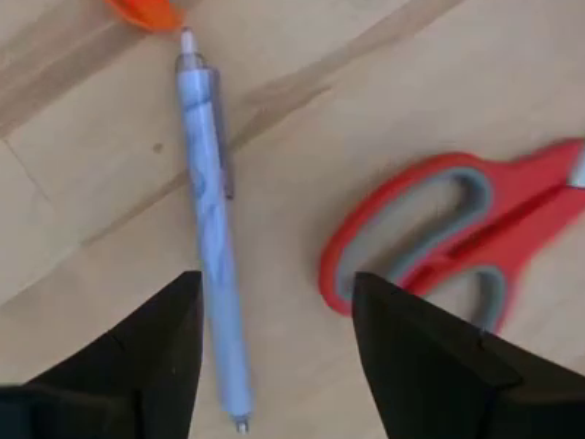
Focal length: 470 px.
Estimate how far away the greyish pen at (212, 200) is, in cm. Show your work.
True size: about 14.8 cm
Endpoints: (191, 33), (241, 431)
Apparent size = sqrt((241 - 191)^2 + (431 - 33)^2) = 401 px
Depth = focal length * true size / apparent size = 470 * 14.8 / 401 = 17.3 cm
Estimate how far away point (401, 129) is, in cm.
16.5
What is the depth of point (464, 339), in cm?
7.1
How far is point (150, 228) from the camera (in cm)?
16.9
